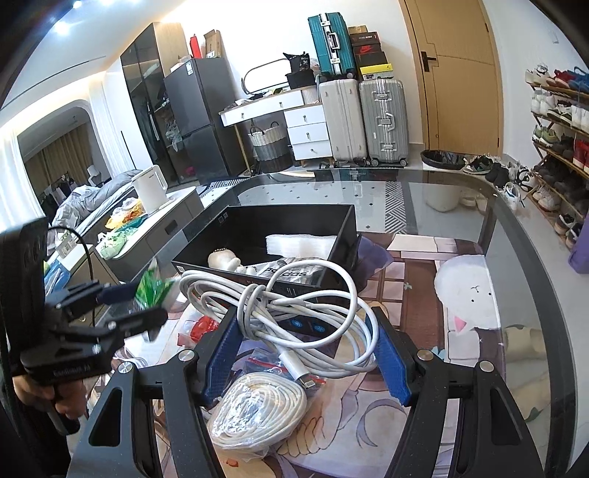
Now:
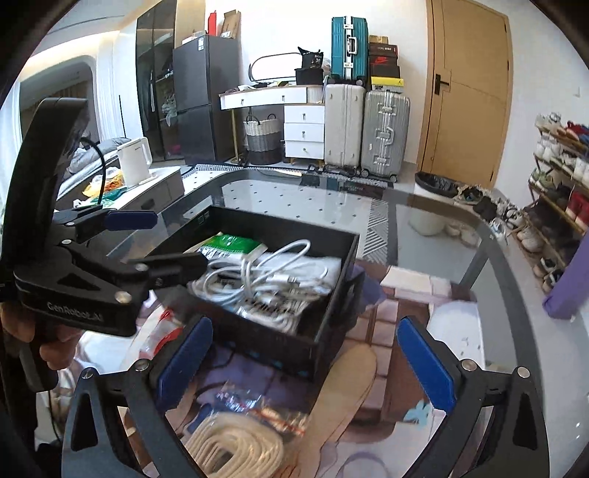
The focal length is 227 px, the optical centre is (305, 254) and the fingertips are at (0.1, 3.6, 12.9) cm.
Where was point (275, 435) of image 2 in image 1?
[297, 387]
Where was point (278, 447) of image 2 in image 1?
[300, 397]
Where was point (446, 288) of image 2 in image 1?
[451, 245]
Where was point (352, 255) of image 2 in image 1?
[349, 222]
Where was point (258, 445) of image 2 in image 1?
[282, 397]
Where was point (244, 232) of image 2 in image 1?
[261, 223]
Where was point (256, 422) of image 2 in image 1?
[280, 377]
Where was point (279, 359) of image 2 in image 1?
[297, 318]
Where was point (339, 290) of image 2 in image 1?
[338, 250]
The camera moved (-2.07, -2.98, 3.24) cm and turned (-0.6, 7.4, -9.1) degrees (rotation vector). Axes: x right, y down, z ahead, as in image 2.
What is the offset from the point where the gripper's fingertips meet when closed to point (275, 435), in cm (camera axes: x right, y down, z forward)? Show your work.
Same point in image 1: (297, 387)
Lens distortion: too large to triangulate
Depth ~ 12.1 cm
Right of the camera ~ -2.2 cm
Down from the camera ~ 12.8 cm
From the fingertips = (right, down, depth) - fingertips = (-2.2, 12.8, 12.1) - (0.1, 3.6, 12.9) = (-2.3, 9.2, -0.8) cm
Between the fingers? no
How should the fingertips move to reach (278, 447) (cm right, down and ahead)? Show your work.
Same point in image 1: (300, 397)
Lens distortion: too large to triangulate
Depth ~ 11.2 cm
Right of the camera ~ -1.9 cm
Down from the camera ~ 13.3 cm
From the fingertips = (right, down, depth) - fingertips = (-1.9, 13.3, 11.2) - (0.1, 3.6, 12.9) = (-2.0, 9.7, -1.7) cm
Between the fingers? no
